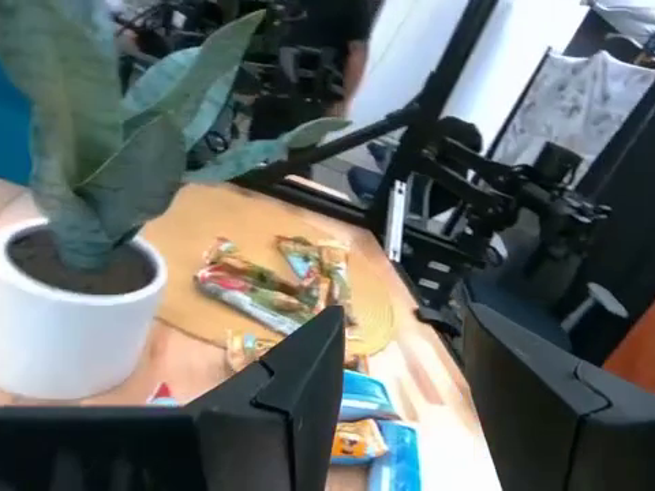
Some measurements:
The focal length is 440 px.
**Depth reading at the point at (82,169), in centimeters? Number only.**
25.3

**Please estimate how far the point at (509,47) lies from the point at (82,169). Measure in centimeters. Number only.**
418.5

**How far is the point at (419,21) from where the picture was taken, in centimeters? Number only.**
402.2

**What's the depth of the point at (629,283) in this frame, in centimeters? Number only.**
185.1

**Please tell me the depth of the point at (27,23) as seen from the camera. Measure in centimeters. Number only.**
19.8

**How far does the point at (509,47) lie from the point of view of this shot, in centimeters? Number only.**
368.6

